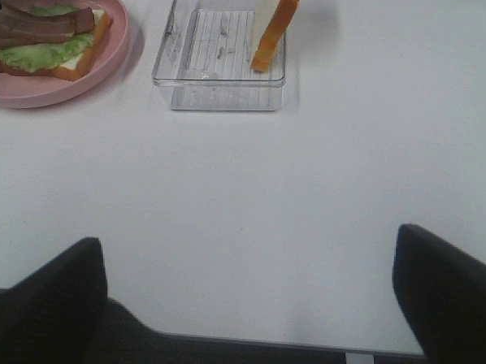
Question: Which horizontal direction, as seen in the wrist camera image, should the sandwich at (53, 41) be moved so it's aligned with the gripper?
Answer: right

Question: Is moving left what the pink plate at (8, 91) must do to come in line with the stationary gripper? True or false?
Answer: false

